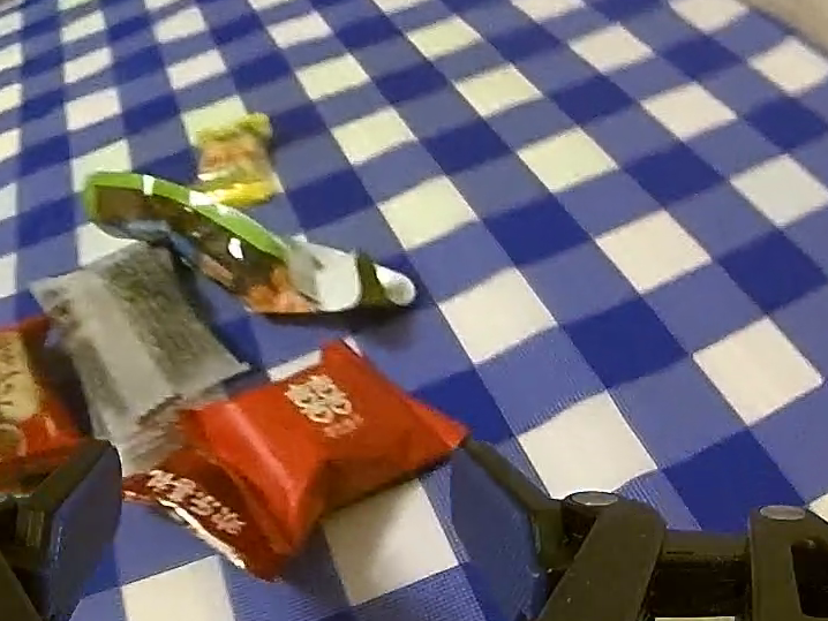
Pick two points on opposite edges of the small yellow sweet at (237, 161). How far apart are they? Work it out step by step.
True size ≈ 3.0 cm
Edges: (196, 168), (271, 156)
Size in the image = √((271 - 196)² + (168 - 156)²) = 76 px
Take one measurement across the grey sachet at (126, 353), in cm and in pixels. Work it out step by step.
True size ≈ 4.3 cm
Edges: (79, 387), (194, 305)
Size in the image = √((194 - 79)² + (387 - 305)²) = 141 px
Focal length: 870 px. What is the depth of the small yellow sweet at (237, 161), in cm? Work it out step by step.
Depth = focal length · true size / size in the image = 870 · 3.0 / 76 = 34.3 cm
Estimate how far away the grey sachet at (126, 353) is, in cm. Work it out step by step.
Depth = focal length · true size / size in the image = 870 · 4.3 / 141 = 26.5 cm
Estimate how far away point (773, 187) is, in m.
0.257
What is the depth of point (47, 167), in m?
0.388
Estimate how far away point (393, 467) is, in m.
0.209
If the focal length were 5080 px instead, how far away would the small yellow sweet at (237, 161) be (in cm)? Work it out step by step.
Depth = focal length · true size / size in the image = 5080 · 3.0 / 76 = 200.5 cm
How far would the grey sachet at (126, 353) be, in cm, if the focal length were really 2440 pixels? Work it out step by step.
Depth = focal length · true size / size in the image = 2440 · 4.3 / 141 = 74.4 cm
